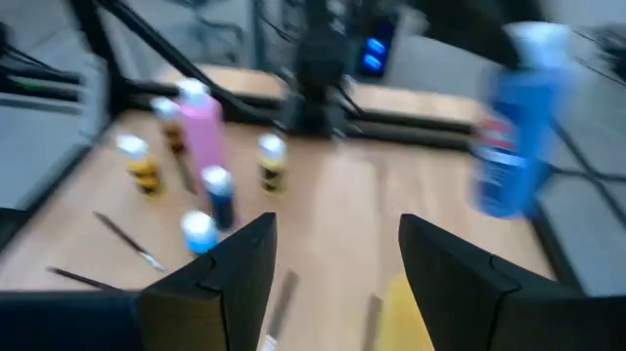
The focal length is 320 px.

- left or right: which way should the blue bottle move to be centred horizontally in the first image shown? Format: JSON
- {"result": "left"}
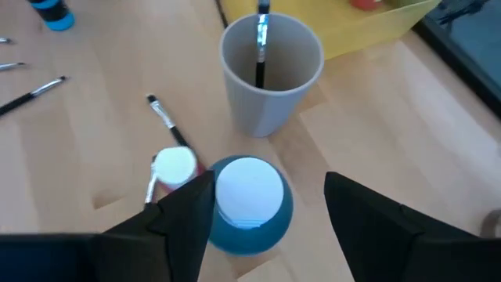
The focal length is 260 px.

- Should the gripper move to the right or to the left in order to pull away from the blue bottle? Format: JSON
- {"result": "right"}
